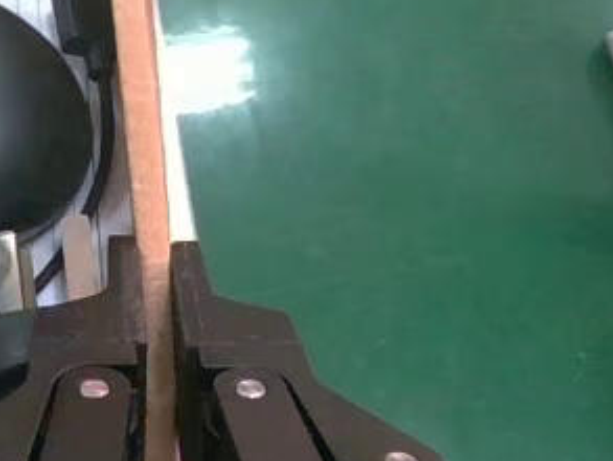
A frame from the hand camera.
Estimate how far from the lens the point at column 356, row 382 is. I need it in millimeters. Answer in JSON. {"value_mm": 991}
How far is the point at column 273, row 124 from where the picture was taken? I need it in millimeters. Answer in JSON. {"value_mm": 1073}
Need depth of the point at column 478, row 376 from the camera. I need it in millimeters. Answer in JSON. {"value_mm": 1014}
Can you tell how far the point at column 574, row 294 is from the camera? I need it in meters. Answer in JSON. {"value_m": 1.059}
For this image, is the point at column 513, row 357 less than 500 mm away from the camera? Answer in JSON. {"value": false}
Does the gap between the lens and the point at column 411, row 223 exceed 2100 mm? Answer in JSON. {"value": false}
